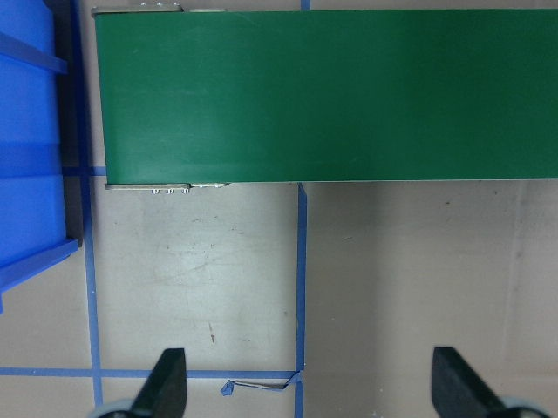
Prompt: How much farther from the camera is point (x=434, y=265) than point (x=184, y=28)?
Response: 10.3 centimetres.

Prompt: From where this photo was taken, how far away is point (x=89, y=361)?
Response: 47.9 centimetres.

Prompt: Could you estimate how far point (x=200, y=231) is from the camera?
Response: 45.6 centimetres.

